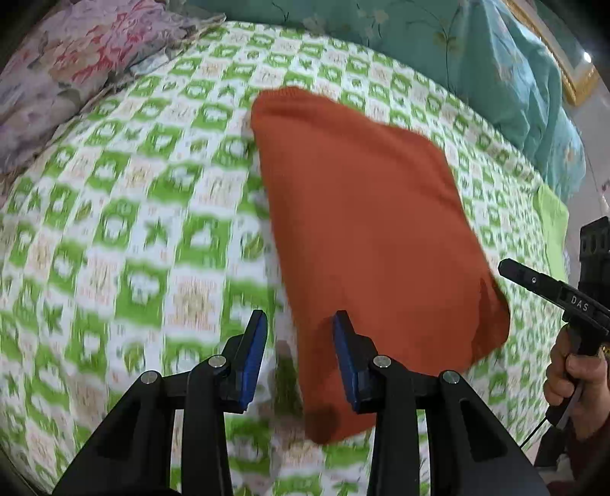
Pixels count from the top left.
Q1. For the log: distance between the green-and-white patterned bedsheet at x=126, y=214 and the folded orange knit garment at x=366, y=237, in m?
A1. 0.188 metres

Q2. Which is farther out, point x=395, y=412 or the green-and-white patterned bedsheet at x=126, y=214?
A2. the green-and-white patterned bedsheet at x=126, y=214

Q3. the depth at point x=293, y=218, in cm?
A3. 15.2 centimetres

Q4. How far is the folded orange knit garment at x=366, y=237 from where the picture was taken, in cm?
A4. 16.0 centimetres

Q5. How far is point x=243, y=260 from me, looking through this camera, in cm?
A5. 16.8 centimetres

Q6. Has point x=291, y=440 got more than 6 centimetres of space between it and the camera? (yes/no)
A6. yes

